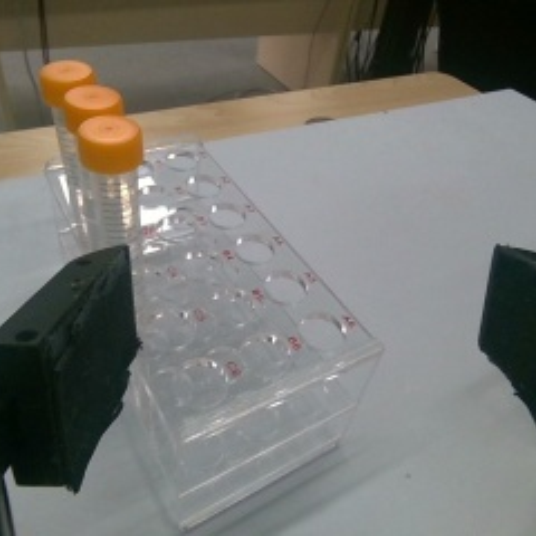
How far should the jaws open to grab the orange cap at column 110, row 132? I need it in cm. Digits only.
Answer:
2.0
